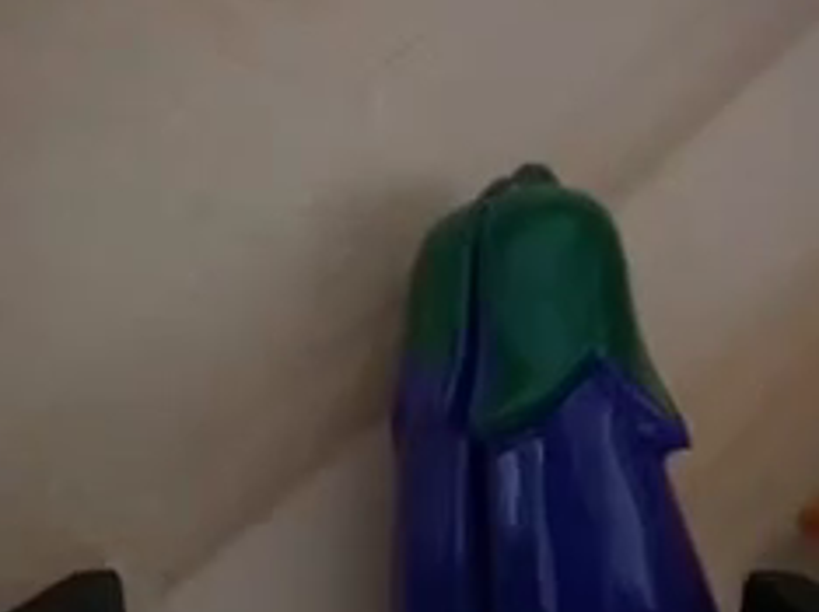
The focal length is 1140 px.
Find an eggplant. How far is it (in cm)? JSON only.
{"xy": [558, 568], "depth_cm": 9.4}
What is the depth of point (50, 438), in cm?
10.2
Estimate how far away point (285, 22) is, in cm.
10.5
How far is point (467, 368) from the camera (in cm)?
9.6
